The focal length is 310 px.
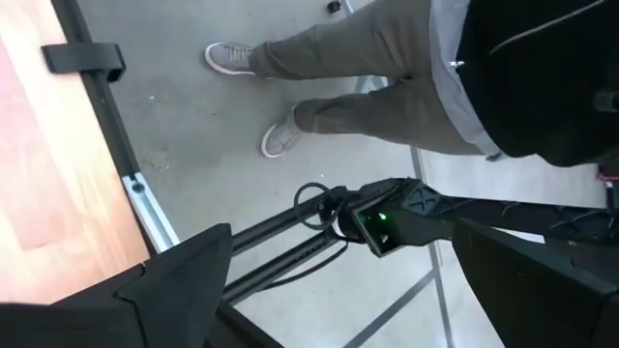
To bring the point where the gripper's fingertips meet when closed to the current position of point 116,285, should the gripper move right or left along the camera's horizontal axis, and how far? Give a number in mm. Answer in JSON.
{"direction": "left", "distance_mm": 50}

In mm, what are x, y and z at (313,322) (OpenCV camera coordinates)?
(9, 707, 1518)

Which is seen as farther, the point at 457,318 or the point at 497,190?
the point at 497,190

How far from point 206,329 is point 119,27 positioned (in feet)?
4.124

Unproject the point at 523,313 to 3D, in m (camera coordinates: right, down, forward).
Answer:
(0.052, 0.034, 0.076)

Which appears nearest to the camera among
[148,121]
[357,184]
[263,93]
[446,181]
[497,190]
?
[148,121]

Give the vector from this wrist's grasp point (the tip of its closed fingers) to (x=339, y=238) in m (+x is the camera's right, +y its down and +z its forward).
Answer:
(0.029, 0.067, 0.331)

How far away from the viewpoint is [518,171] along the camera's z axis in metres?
3.008

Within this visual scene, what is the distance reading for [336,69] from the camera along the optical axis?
0.929 meters

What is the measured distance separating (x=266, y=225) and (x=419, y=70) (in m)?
0.541

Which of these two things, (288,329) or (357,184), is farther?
(357,184)

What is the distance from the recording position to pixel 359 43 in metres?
0.809

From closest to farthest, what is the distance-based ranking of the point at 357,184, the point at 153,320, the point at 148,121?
the point at 153,320, the point at 148,121, the point at 357,184

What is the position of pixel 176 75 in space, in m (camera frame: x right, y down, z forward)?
(-0.499, -0.373, 1.147)

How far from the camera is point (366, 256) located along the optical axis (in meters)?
1.739

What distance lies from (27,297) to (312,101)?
3.543 feet

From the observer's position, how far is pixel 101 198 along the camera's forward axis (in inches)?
12.39

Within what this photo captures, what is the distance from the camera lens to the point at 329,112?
1105mm

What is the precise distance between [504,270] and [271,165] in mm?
1321

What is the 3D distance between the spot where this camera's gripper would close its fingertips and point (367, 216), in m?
0.295

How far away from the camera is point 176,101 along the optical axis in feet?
3.755

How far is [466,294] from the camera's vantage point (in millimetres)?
2412

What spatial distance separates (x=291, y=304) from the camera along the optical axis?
4.719ft

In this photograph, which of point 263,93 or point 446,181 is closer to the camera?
point 263,93

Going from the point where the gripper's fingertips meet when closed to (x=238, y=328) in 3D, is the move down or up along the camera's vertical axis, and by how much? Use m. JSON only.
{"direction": "down", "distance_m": 0.073}

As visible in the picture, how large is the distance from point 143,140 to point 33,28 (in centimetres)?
85.9

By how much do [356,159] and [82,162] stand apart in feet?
4.830
